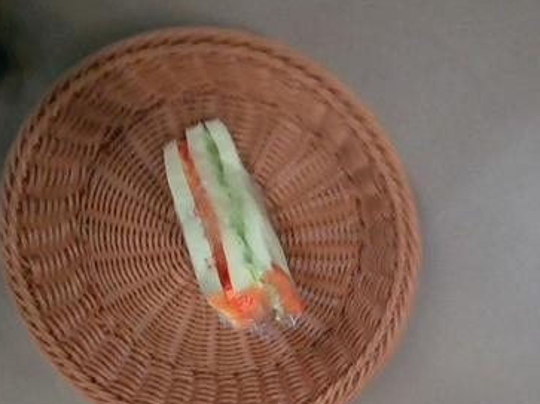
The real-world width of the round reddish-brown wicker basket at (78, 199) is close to 11.5in.
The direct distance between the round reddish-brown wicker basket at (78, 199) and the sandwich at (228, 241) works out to 6.4in.
